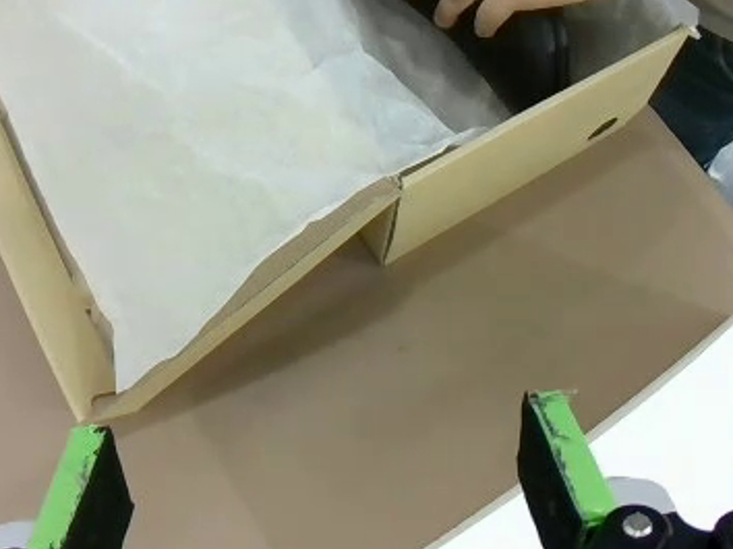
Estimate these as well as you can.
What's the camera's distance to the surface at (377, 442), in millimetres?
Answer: Approximately 418 mm.
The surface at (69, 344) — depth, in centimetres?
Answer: About 44.2 cm.
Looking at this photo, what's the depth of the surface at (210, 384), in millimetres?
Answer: Close to 442 mm.
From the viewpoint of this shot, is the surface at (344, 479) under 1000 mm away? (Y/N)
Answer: Y.
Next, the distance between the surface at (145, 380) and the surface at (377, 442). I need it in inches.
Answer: Approximately 5.3 in.
